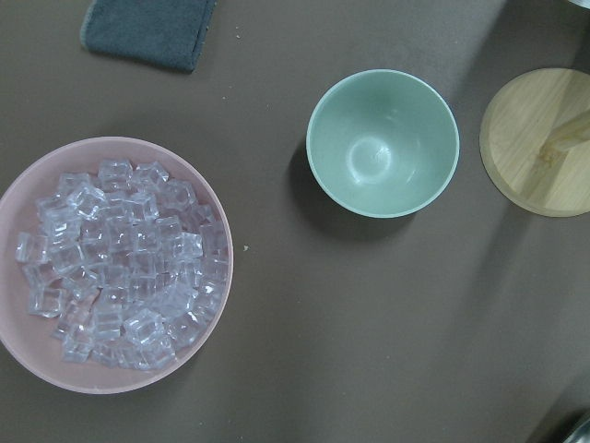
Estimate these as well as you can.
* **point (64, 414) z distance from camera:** 40.8cm
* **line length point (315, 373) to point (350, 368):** 3.4cm
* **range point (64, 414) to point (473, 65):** 53.4cm
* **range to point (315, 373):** 40.7cm
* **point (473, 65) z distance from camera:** 43.9cm
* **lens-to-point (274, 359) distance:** 41.0cm
